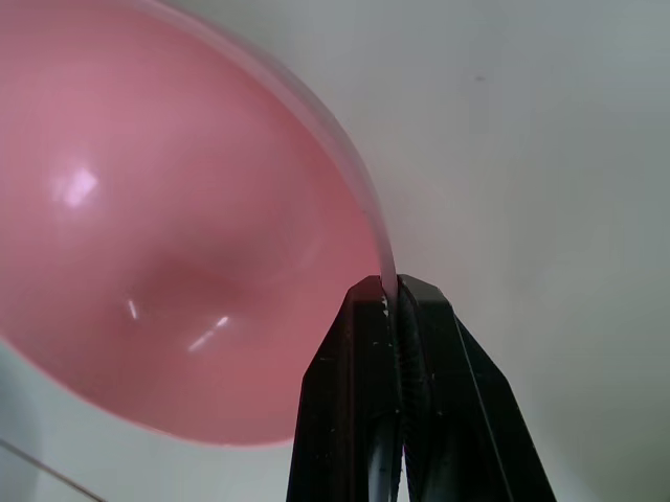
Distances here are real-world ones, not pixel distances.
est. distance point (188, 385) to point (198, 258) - 4.3 cm
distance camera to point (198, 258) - 14.2 cm
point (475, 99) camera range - 13.5 cm
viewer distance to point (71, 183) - 13.2 cm
